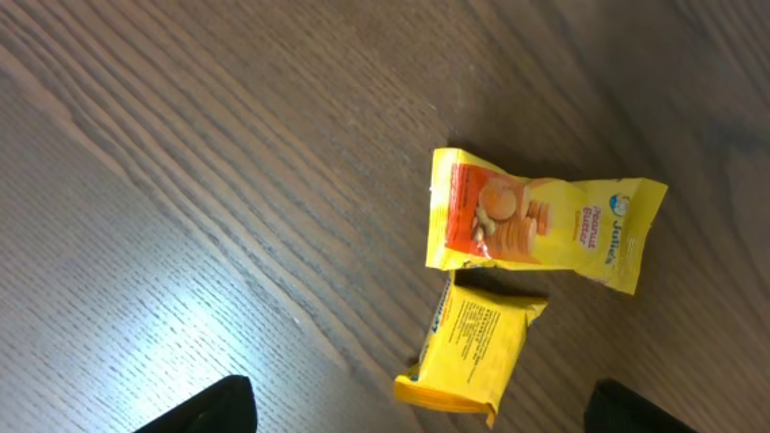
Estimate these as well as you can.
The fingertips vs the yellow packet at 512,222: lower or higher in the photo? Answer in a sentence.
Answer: The fingertips are lower in the photo.
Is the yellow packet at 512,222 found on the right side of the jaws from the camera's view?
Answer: Yes
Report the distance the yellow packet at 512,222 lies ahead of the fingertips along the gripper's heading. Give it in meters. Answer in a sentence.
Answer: Projected onto the approach axis, the distance from the fingertips to the yellow packet at 512,222 comes to 0.139 meters.
